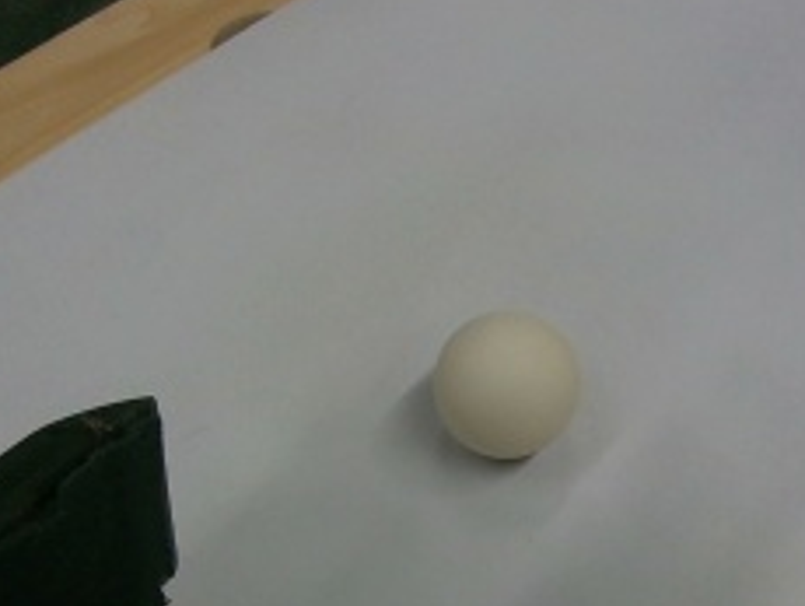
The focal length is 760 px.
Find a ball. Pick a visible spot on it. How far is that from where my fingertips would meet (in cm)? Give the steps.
Where the fingertips would meet: pixel (537, 453), depth ≈ 11.4 cm
Ball: pixel (509, 387), depth ≈ 19.4 cm
Forward = object depth - fingertip depth = 19.4 - 11.4 = 8.0 cm
Right of the fingertips ≈ 0.0 cm
Down from the fingertips ≈ -1.2 cm
Total distance = sqrt(forward^2 + right^2 + down^2) = sqrt(8.0^2 + 0.0^2 + (-1.2)^2) = 8.1 cm
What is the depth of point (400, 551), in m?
0.207
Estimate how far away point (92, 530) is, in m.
0.072
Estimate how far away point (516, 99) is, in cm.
30.6
